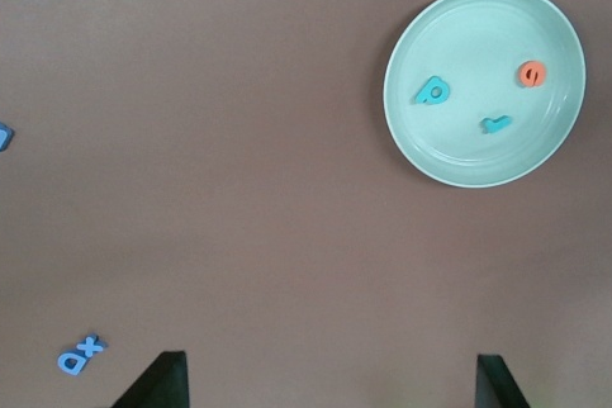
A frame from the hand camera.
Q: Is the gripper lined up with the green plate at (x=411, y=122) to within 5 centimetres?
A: No.
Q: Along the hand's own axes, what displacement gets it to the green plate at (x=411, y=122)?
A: Right by 5.7 centimetres; up by 8.6 centimetres; forward by 34.8 centimetres.
